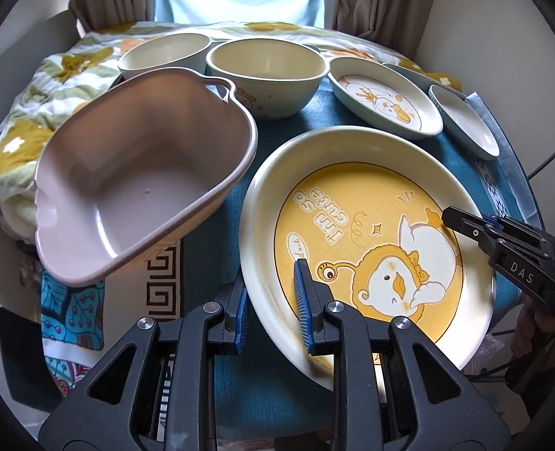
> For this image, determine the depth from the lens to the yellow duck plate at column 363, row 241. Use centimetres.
Estimated at 13.7 centimetres.
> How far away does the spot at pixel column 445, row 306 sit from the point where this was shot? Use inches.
The camera is 4.6 inches from the spot at pixel column 445, row 306.
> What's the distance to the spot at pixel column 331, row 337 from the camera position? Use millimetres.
It's 70 millimetres away.
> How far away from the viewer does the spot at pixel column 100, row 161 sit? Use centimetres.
13.5 centimetres.
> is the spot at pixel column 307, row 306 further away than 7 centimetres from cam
Yes
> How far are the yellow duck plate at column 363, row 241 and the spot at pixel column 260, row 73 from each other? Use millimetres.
About 201 millimetres, straight-line.
